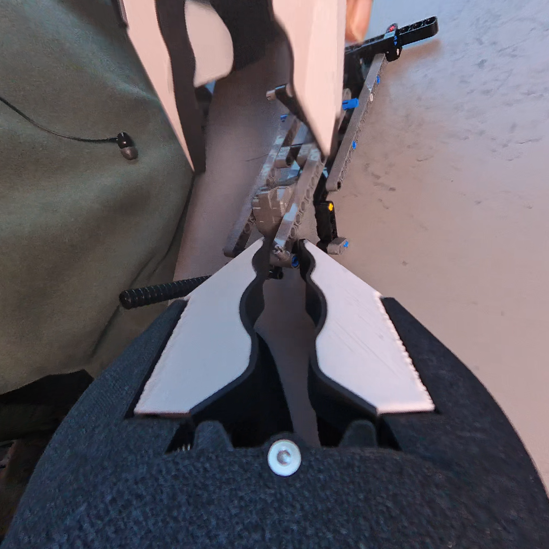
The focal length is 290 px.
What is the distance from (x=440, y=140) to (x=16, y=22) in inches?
12.14

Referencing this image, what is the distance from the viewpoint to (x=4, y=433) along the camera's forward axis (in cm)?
140.8

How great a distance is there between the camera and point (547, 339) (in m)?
0.12

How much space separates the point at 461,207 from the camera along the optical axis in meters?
0.15

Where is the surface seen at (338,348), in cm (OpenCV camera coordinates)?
(1.8, 2.0, 7.8)

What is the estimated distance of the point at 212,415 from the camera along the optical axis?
0.215 feet

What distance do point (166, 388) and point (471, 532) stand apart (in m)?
0.06

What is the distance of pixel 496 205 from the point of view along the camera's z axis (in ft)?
0.46

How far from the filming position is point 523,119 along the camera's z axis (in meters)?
0.14

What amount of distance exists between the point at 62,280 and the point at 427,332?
0.26 meters

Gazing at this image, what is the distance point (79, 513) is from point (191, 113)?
14.9cm

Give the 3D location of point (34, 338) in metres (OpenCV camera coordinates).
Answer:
(-0.183, 0.049, 0.233)

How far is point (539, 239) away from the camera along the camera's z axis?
12.7cm

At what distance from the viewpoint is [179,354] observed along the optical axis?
77mm

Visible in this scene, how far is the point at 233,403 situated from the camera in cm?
7.0

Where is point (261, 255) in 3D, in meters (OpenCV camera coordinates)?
(-0.005, -0.008, 0.122)

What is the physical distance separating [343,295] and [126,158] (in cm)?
24.8

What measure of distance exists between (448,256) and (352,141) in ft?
0.31
